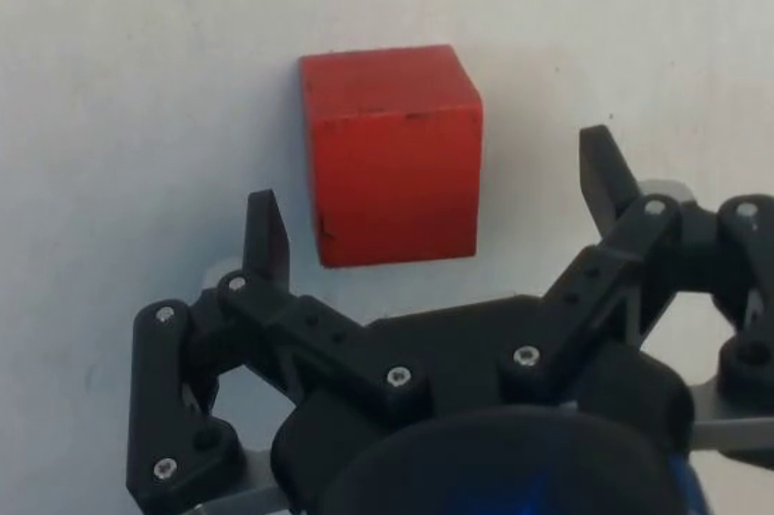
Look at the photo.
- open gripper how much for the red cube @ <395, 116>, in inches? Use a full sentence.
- Measured across, the red cube @ <395, 116> comes to 1.9in.
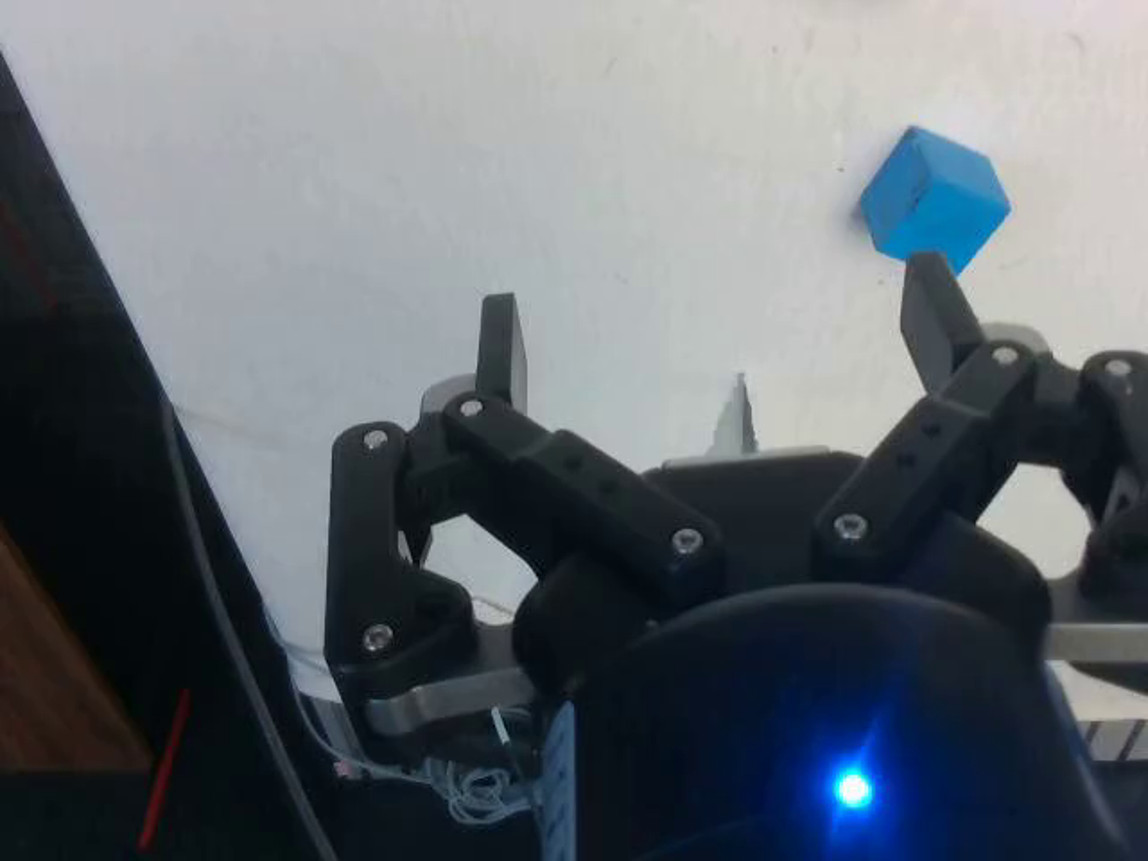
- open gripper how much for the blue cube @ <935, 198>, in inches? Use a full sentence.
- Measured across, the blue cube @ <935, 198> comes to 2.7in.
